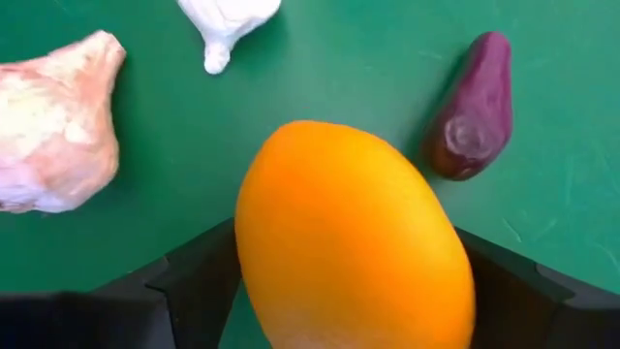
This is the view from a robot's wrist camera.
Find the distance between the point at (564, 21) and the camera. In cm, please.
Approx. 12.0 centimeters
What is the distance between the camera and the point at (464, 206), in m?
Approx. 0.114 meters
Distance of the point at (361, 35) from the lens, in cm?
Approx. 12.0 centimeters
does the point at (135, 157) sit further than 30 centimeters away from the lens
Nope
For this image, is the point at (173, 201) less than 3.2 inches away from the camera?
Nope
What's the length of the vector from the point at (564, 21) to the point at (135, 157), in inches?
Approx. 6.8 inches
